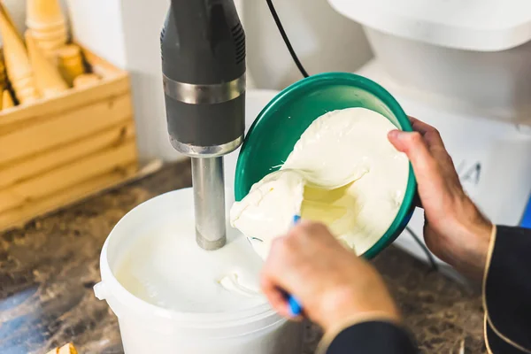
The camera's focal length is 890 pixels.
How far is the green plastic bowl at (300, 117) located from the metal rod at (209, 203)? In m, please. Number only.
0.17

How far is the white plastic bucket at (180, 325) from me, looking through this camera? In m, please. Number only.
1.07

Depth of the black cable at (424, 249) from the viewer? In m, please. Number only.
1.55

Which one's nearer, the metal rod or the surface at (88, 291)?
metal rod

